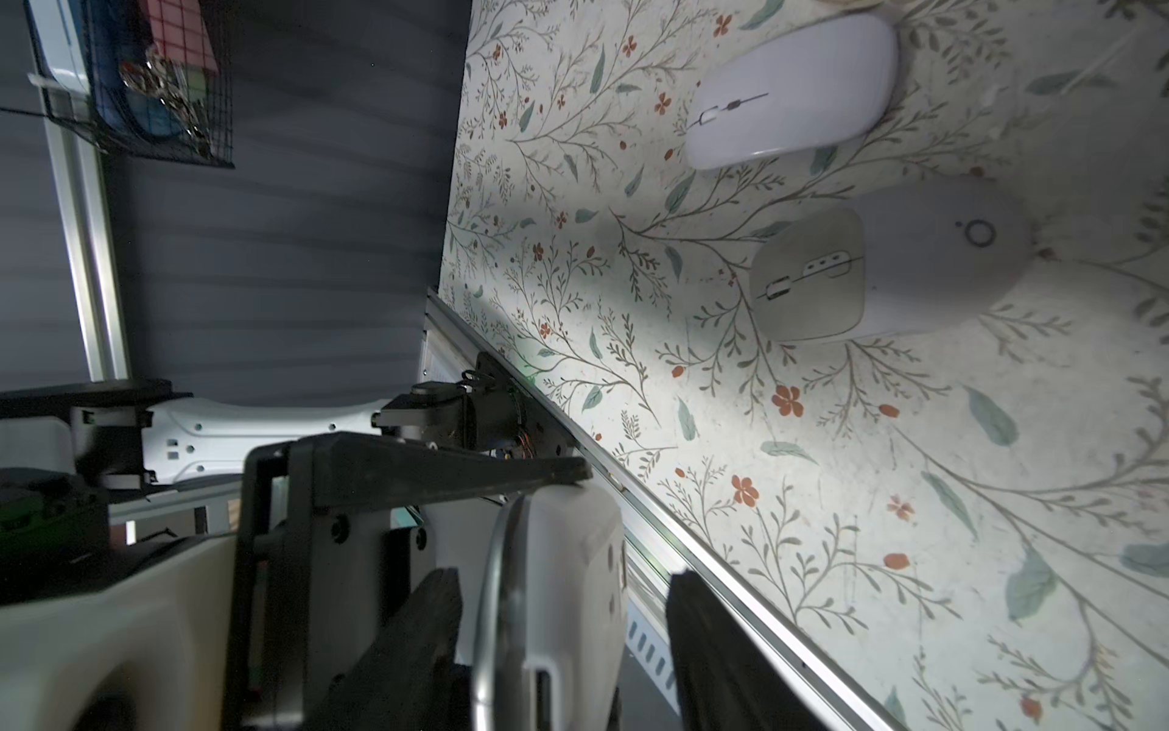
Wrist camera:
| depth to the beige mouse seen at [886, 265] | 6.9in. |
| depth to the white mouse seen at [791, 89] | 8.3in. |
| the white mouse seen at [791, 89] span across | 2.4in. |
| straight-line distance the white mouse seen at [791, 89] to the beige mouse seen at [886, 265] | 4.0in. |
